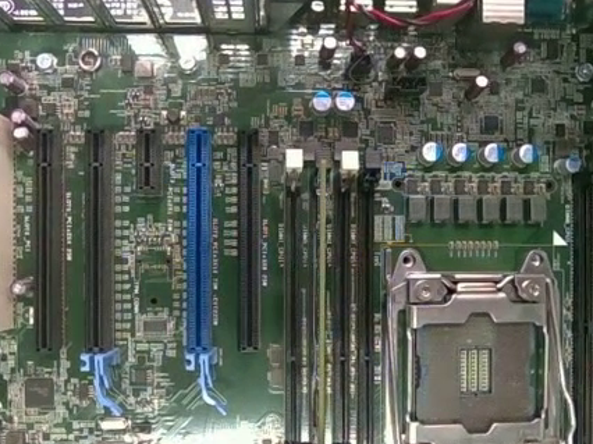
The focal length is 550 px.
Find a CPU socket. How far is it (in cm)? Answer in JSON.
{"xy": [472, 361], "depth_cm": 23.4}
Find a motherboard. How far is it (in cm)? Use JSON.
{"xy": [219, 254], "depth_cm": 23.2}
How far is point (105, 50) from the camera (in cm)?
23.0
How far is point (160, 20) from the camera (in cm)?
22.2
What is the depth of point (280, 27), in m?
0.233
